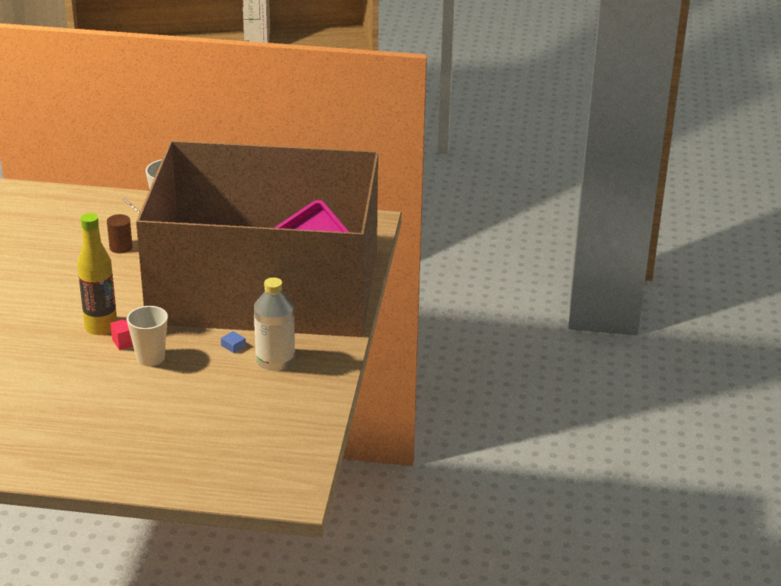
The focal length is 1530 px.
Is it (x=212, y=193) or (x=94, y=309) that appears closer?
(x=94, y=309)

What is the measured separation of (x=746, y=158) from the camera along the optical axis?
5288 mm

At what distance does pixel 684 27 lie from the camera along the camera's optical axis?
4172 millimetres

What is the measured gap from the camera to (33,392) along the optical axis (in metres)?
2.627

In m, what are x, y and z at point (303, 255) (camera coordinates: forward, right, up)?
(2.690, -0.154, 0.065)

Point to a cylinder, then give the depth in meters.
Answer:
(120, 233), 2.973 meters

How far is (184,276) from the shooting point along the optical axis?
273.4cm

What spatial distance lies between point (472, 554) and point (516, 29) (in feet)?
9.959

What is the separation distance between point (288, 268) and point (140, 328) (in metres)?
0.280

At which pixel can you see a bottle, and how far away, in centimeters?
[274, 328], 263.8 centimeters

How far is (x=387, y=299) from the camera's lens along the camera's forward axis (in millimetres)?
3630

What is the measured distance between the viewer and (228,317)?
2.776 meters

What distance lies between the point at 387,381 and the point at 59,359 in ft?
3.973

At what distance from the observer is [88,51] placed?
3371mm

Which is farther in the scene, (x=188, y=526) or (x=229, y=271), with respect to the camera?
(x=188, y=526)

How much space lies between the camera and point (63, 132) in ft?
11.467

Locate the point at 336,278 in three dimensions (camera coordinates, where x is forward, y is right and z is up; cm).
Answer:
(271.1, -9.5, 2.5)

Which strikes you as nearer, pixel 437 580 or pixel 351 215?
pixel 351 215

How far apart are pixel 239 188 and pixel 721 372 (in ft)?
5.977
